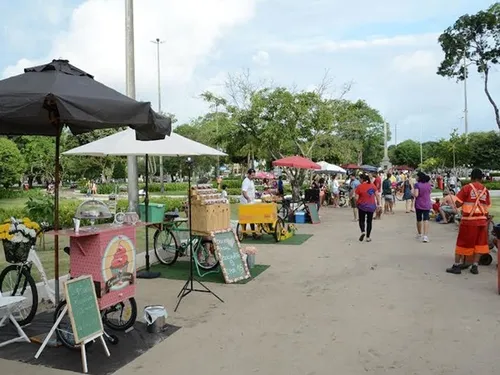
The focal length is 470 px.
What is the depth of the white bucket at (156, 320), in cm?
505.1
